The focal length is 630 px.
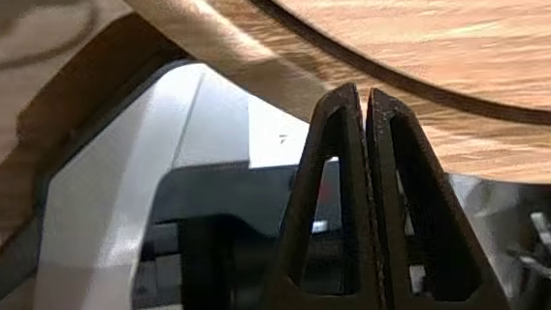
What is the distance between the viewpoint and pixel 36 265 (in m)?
0.577

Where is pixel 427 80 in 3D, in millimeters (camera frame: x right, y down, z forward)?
(41, -20, 169)

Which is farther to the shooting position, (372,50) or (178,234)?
(178,234)

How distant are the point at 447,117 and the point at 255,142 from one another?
15.41 inches

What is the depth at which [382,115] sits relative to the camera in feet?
0.407

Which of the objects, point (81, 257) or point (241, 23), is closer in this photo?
point (241, 23)

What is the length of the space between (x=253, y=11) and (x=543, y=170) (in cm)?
9.8

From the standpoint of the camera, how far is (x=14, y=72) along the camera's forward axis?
732 millimetres

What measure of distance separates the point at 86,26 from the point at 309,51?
62.4 centimetres

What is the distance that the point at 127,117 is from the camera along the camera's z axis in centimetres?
52.3

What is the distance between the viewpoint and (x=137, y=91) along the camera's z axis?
1.707 ft

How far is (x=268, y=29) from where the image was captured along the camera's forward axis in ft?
0.499

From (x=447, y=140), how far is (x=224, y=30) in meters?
0.068

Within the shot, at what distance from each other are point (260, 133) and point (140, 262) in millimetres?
172

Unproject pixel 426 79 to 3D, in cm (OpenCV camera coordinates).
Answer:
(4.1, -2.0, 16.8)

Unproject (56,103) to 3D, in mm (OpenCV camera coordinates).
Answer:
(-257, -62, 757)

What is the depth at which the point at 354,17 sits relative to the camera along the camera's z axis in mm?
159

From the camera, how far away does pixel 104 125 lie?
1.725ft

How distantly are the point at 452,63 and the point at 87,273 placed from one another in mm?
476

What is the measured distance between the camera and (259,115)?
0.549m
